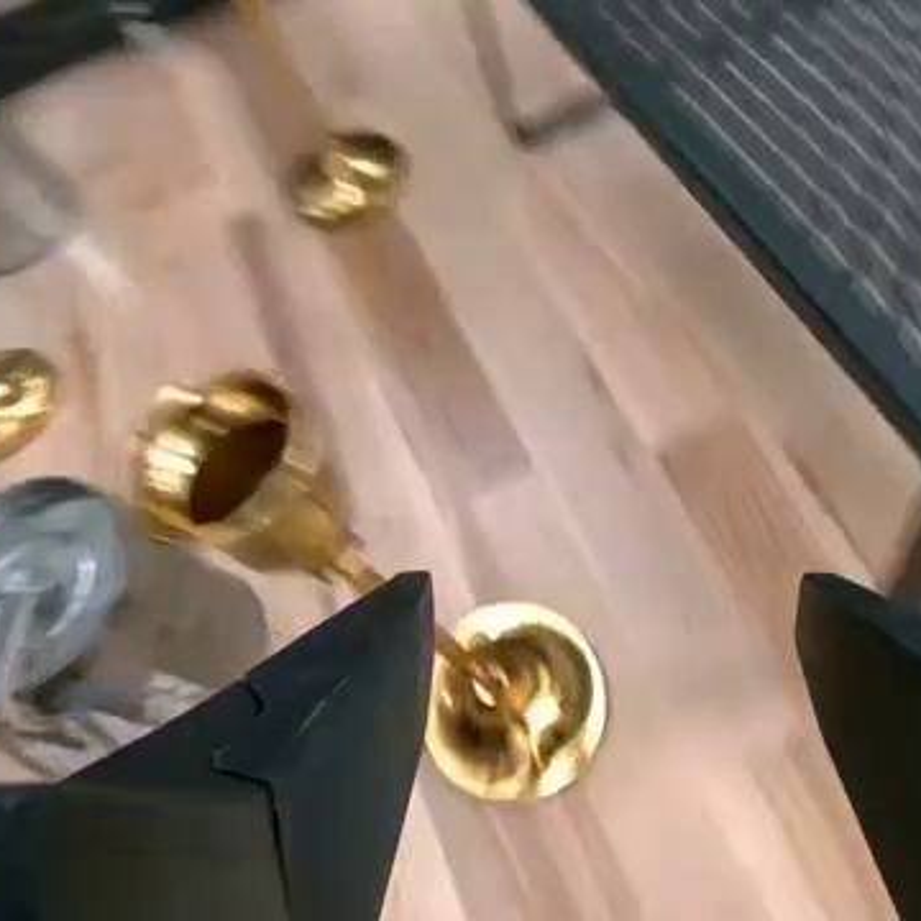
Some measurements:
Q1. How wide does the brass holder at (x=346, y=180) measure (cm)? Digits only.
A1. 6.6

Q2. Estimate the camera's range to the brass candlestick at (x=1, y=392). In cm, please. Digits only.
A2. 41.0

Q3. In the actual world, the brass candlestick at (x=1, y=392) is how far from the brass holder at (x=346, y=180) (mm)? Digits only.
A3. 204

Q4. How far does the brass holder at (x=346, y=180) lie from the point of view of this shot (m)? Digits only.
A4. 0.437

